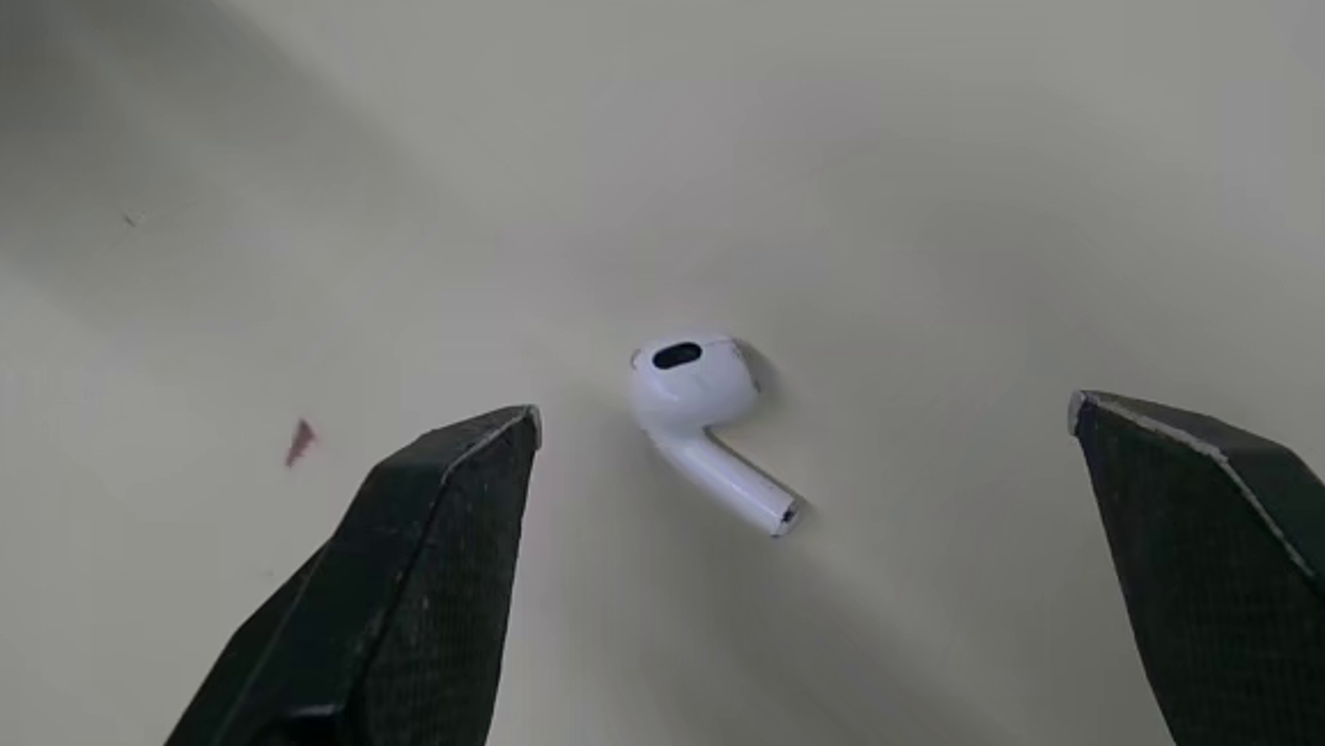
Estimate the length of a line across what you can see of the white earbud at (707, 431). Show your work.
Real span: about 2.8 cm
Endpoints: (671, 338), (742, 517)
Span in the image = sqrt((742 - 671)^2 + (517 - 338)^2) = 193 px
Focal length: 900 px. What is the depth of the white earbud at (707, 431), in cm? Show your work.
Distance from the camera = focal length * real span / span in the image = 900 * 2.8 / 193 = 13.1 cm
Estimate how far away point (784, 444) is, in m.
0.135
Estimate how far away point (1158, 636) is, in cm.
8.1
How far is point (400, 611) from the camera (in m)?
0.063
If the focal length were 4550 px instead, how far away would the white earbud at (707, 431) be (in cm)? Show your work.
Distance from the camera = focal length * real span / span in the image = 4550 * 2.8 / 193 = 66.0 cm
